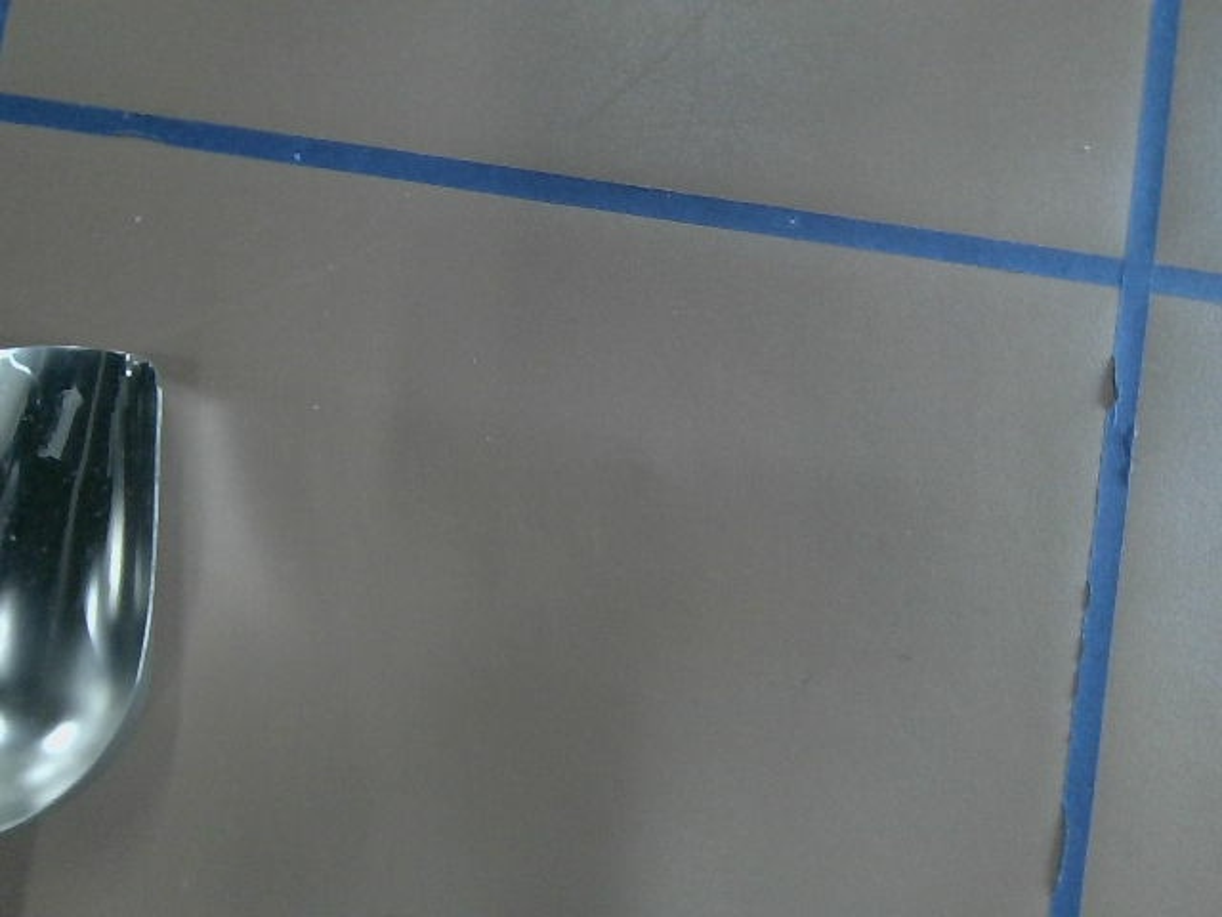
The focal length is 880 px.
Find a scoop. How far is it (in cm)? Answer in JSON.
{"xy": [79, 409], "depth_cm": 28.3}
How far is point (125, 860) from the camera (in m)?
0.286
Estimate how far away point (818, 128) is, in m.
0.305
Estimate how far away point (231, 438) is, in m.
0.296
